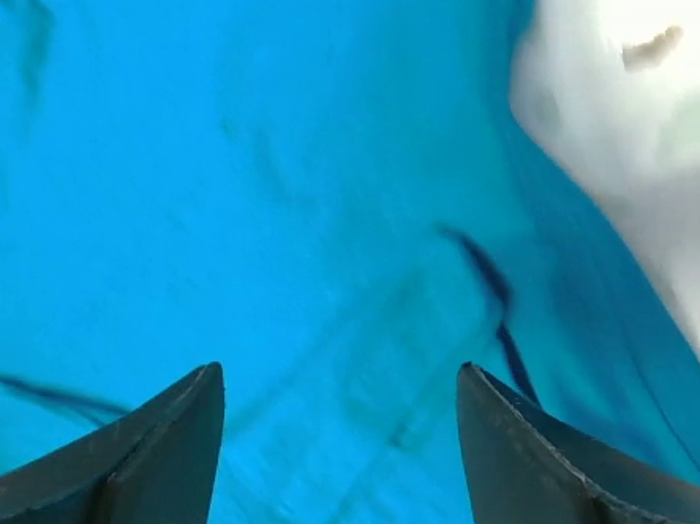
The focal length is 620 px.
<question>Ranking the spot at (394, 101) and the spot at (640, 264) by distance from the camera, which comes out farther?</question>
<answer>The spot at (394, 101).</answer>
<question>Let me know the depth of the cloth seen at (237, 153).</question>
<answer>23 cm.</answer>
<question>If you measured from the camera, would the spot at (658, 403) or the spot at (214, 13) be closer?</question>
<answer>The spot at (658, 403).</answer>
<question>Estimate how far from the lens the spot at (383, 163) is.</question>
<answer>20 cm.</answer>
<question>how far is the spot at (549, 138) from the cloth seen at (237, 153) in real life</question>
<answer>12 cm.</answer>
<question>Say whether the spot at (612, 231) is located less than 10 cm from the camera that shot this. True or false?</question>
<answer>False.</answer>
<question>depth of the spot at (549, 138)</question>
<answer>17 cm.</answer>
